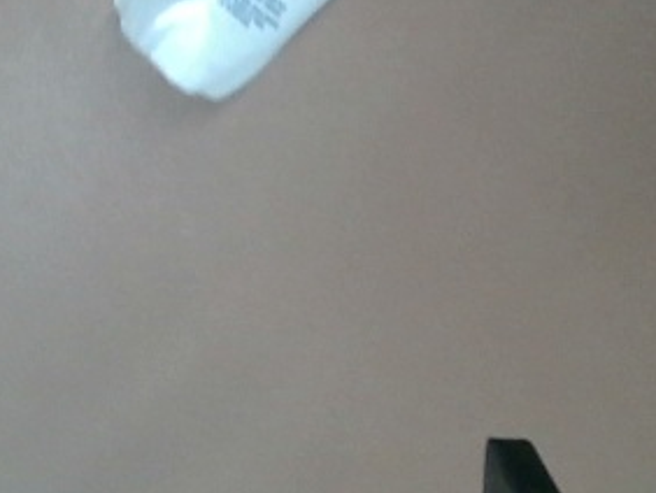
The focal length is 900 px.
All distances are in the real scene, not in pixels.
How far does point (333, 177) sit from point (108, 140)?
119mm

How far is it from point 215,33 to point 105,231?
0.157 m

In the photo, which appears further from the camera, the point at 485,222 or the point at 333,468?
the point at 333,468

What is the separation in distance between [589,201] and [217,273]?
19.8cm

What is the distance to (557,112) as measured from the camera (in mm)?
450

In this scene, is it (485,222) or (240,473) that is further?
(240,473)

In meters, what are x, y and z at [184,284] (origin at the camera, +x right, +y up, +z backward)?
(-0.079, -0.020, -0.495)

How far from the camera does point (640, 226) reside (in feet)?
1.548

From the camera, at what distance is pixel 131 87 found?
45.2 cm

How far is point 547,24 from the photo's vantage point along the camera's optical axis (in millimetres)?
432

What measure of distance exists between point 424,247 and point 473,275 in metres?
0.030

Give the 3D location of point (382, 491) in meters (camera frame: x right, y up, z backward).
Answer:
(0.031, -0.141, -0.543)

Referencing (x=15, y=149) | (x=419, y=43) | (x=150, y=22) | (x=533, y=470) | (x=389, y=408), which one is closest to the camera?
(x=533, y=470)

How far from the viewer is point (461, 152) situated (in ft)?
1.508

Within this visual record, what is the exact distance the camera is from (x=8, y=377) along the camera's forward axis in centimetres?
52.3

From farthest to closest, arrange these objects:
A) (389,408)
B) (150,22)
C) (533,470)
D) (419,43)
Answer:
(389,408) > (419,43) > (150,22) > (533,470)

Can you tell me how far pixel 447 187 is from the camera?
467mm

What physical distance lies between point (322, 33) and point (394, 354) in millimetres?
181

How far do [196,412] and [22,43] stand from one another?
0.752 ft

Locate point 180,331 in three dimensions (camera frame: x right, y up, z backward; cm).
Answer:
(-8.3, -4.7, -50.7)

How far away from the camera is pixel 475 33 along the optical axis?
43.5 cm

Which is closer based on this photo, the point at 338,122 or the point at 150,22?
the point at 150,22

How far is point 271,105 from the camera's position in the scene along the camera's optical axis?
1.487 feet
